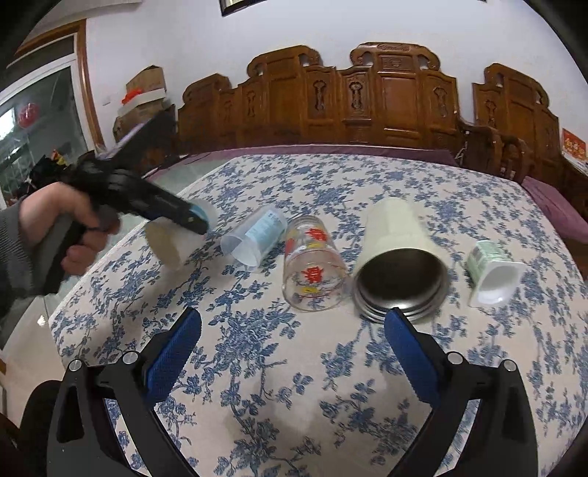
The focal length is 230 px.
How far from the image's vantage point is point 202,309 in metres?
0.248

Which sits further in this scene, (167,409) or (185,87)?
(185,87)

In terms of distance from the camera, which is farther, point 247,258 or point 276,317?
point 247,258

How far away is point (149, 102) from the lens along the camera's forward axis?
1.354 m

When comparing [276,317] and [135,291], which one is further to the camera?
[135,291]

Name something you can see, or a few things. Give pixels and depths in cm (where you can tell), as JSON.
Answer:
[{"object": "small green-and-white cup", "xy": [493, 272]}, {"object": "printed glass", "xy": [312, 268]}, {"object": "floral tablecloth", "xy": [257, 352], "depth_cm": 19.8}, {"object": "clear plastic cup", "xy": [254, 235]}, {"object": "cream steel tumbler", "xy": [397, 257], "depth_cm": 19.9}]

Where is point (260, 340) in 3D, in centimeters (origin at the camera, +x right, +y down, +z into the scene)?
(-3.2, 9.2, 20.9)

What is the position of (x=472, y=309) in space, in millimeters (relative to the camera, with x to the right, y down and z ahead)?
(199, 69, 186)

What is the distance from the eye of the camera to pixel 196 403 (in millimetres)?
157

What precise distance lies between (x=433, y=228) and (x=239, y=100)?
1.551 m

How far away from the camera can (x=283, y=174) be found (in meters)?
0.556

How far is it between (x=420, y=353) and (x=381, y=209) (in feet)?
0.637

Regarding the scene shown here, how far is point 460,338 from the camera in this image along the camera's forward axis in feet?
0.541

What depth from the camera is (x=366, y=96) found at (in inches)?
39.62

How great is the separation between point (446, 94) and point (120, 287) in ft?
4.959

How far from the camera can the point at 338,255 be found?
0.704 feet

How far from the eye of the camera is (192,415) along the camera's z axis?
0.146 metres

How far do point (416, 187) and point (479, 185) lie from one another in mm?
201
